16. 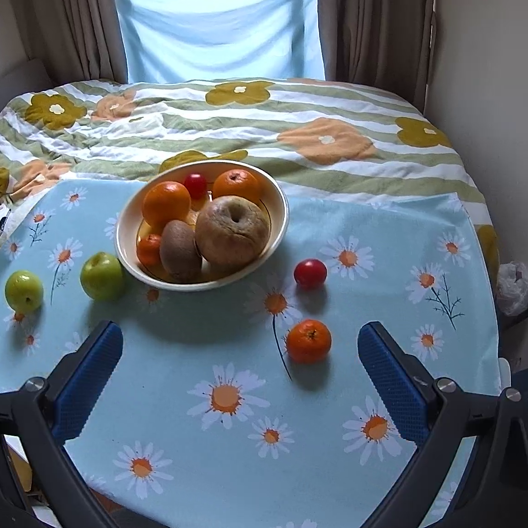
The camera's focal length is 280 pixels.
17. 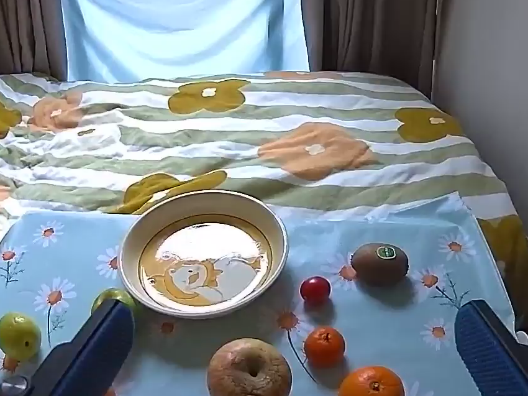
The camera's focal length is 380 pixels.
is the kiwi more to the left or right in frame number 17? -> right
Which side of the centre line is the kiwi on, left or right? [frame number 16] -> left
